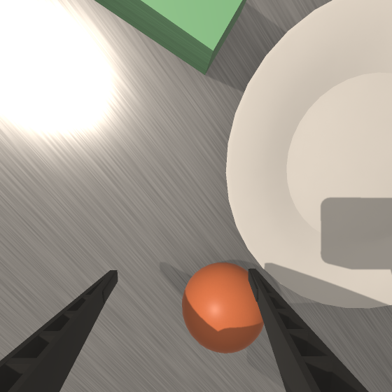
the spot at x=64, y=277 range from camera = 7 inches.
closest between the plate at x=320, y=157 and the ball at x=221, y=308 = The ball.
direct distance the ball at x=221, y=308–the spot at x=179, y=327 = 3 inches.
depth to the spot at x=68, y=78 = 6 inches.
the spot at x=136, y=168 depth (from camera) = 7 inches.
camera-to-spot at x=303, y=16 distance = 6 inches.
camera proximity the spot at x=92, y=163 vs the spot at x=179, y=327 = The spot at x=92, y=163.
